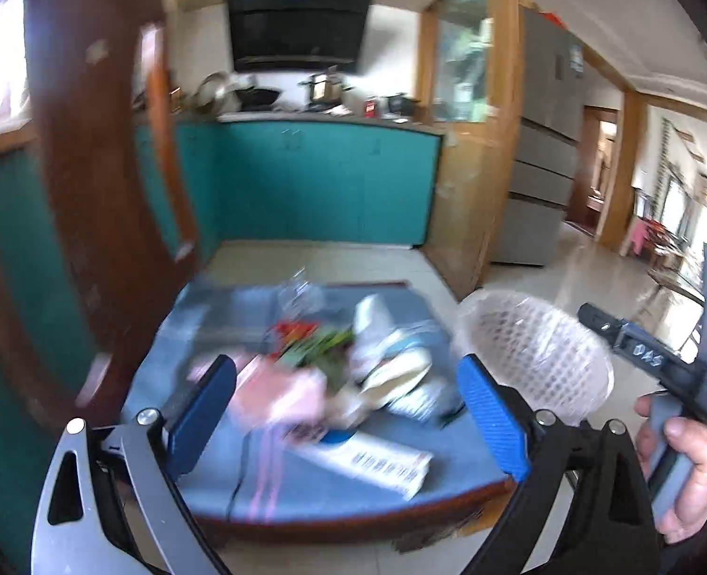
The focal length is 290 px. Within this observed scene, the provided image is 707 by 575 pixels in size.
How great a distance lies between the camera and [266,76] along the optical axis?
144.5 centimetres

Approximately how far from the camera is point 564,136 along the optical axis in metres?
1.337

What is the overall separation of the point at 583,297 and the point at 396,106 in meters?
1.821

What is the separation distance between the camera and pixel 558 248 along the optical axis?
2.336 metres

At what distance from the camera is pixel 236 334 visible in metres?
0.389

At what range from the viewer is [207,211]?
1.315 metres

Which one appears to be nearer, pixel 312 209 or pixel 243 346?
pixel 243 346

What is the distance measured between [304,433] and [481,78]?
4.921 ft

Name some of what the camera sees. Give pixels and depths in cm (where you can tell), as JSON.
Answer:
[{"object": "printed white box", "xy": [381, 465], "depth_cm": 21.6}, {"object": "brown wooden door", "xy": [98, 211]}, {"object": "white mesh bin", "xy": [536, 348]}, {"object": "grey fridge", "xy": [541, 154], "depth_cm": 138.1}, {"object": "blue-covered table", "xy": [310, 484], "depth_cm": 21.6}]

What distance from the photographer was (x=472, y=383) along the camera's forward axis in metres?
0.100

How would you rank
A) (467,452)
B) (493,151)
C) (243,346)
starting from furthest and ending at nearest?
1. (493,151)
2. (243,346)
3. (467,452)

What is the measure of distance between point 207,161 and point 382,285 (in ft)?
3.967

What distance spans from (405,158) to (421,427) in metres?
1.506

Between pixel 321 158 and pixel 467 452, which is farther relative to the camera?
pixel 321 158

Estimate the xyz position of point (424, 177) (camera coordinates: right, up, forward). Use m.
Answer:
(0.414, 0.635, 1.563)

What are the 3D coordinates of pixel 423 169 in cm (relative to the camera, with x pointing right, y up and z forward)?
(40.8, 67.3, 153.9)

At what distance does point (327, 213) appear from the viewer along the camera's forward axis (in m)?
1.600

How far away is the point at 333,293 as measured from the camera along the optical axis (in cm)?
48.7
